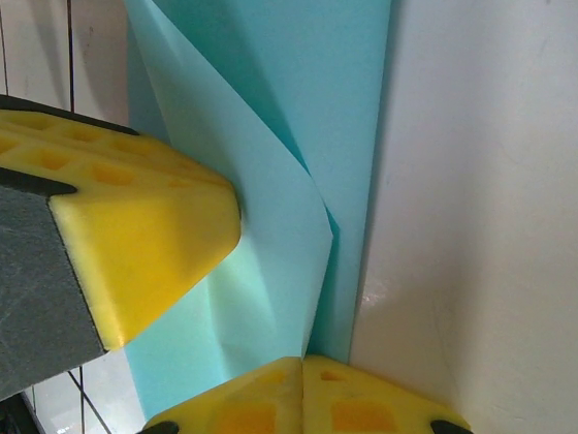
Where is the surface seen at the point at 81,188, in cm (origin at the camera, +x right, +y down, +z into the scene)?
(-3.8, -0.5, 7.4)

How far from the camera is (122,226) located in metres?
0.077

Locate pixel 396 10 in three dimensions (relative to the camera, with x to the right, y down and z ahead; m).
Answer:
(0.018, -0.034, 0.067)

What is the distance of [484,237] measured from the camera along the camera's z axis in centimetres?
6.2

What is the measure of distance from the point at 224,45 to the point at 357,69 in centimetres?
3.8

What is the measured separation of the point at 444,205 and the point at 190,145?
0.222ft

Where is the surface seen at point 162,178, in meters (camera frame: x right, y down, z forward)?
(-0.027, -0.008, 0.089)

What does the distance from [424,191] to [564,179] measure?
0.020 m

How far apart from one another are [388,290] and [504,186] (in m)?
0.028

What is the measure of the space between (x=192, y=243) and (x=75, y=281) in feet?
0.079

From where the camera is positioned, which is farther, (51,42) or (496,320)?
(51,42)

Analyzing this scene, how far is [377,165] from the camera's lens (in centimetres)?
7.4

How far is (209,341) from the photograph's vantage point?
120 millimetres

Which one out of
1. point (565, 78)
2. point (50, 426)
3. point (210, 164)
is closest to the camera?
point (565, 78)

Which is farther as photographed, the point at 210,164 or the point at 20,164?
the point at 210,164

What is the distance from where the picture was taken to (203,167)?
10.3cm

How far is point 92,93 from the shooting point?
0.508 ft

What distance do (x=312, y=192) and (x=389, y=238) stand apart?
0.062ft

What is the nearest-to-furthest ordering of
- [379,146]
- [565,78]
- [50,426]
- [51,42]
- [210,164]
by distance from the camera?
[565,78], [379,146], [210,164], [51,42], [50,426]

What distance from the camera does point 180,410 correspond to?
6.7cm

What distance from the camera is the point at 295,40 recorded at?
0.083m

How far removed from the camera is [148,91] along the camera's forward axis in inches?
4.96

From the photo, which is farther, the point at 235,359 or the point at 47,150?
the point at 235,359
